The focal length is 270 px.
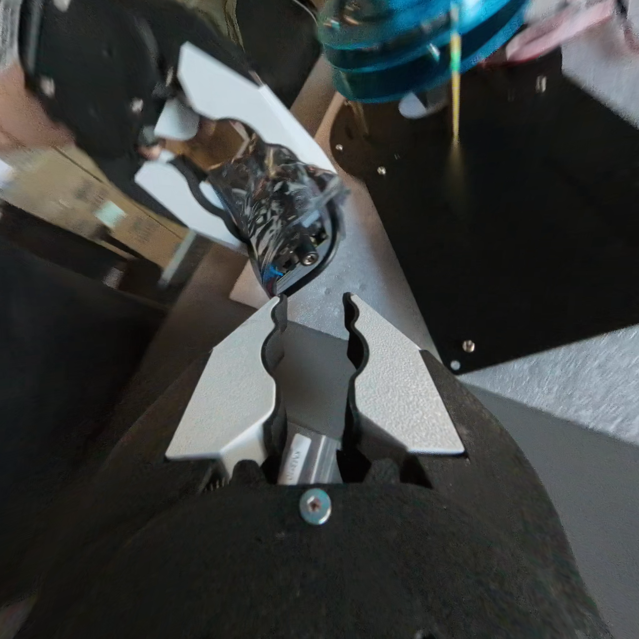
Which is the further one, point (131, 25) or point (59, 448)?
point (59, 448)

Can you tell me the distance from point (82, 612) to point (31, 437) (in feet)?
0.820

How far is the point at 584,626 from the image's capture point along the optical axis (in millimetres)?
40

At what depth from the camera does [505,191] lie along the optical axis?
153mm

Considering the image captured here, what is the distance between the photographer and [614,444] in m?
0.106

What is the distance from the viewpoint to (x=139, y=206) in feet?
6.487

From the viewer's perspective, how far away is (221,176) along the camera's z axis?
8.64 inches

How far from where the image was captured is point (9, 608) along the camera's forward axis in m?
0.201

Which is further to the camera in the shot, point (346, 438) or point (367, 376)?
point (346, 438)

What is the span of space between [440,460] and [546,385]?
3.66 inches

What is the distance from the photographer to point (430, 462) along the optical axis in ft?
0.200

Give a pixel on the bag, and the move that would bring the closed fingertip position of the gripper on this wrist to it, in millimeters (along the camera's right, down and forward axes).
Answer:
(273, 204), offset (-27, -58, 12)

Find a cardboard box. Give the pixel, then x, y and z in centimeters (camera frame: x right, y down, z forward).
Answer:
[79,197], at (-154.8, -79.0, 173.1)

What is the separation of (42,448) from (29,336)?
3.50 inches

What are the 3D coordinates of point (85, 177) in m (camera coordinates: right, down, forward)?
(-1.508, -0.917, 1.727)

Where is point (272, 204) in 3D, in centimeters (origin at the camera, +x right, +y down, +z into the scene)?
(-2.9, -7.1, 16.6)

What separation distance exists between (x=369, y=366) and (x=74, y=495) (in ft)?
0.933

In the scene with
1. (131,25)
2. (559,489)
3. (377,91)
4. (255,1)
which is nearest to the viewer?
(559,489)

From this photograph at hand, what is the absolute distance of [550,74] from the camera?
167mm
